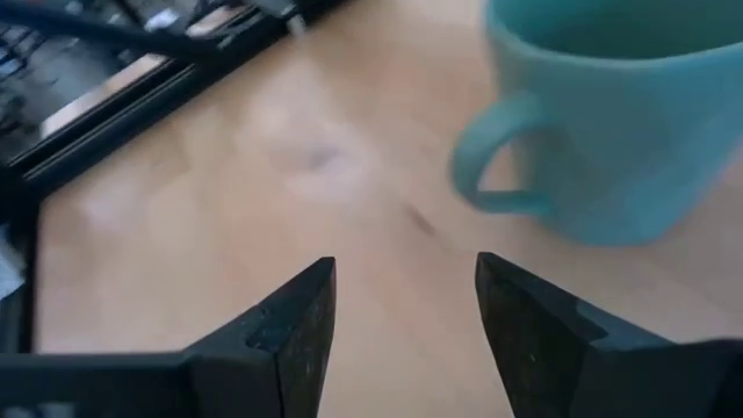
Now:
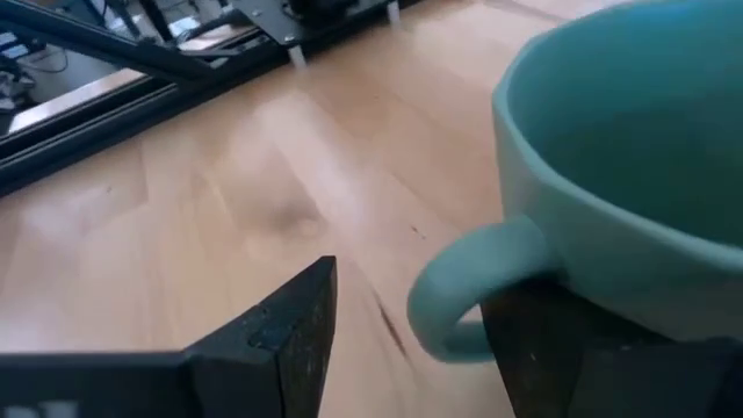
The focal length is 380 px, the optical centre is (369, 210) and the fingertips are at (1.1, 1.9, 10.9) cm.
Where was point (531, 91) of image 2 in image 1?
[516, 1]
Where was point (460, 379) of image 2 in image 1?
[495, 224]
